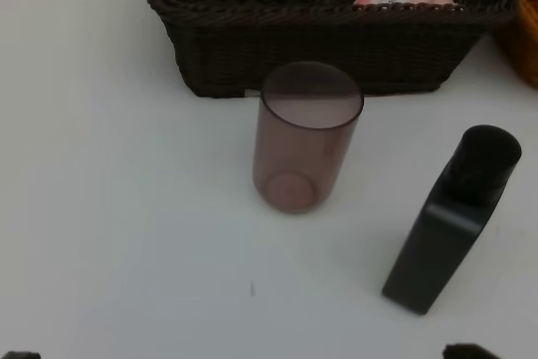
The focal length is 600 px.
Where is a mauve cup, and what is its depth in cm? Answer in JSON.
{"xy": [311, 102], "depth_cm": 40.5}
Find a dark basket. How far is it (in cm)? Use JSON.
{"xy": [234, 28], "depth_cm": 45.2}
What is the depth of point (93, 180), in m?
0.469
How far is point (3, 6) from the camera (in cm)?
58.8
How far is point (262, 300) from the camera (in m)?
0.415
